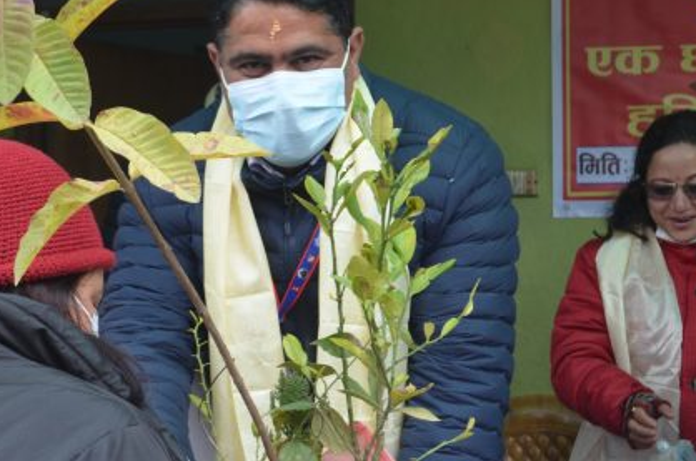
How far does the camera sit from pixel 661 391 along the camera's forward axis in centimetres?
320

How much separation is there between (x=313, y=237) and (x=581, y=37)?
2518 mm

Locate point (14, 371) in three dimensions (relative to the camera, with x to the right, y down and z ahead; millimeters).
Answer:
(-282, 119, 1119)

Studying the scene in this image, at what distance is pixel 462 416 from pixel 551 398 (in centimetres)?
245

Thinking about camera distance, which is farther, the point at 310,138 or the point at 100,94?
the point at 100,94

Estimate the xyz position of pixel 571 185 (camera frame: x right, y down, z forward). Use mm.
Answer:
(722, -144, 4331)

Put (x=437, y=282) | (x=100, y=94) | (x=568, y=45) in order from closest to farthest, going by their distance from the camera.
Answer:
(x=437, y=282) → (x=568, y=45) → (x=100, y=94)

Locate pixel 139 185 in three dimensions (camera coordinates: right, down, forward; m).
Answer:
(-0.34, -0.07, 2.16)

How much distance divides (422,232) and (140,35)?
3972 millimetres

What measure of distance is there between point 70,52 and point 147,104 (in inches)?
191

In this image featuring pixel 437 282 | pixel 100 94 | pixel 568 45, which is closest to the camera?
pixel 437 282

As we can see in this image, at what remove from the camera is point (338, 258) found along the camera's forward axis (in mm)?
1908

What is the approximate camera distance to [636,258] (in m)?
3.30

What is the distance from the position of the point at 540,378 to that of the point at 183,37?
7.89ft

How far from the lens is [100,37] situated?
5.28 meters

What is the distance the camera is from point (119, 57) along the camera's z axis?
18.3 feet

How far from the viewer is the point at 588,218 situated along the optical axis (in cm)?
433

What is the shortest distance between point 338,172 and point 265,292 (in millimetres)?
572

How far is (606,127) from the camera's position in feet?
14.1

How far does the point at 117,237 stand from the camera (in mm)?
2052

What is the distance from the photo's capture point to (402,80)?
4493 millimetres

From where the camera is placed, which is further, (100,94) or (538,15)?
(100,94)
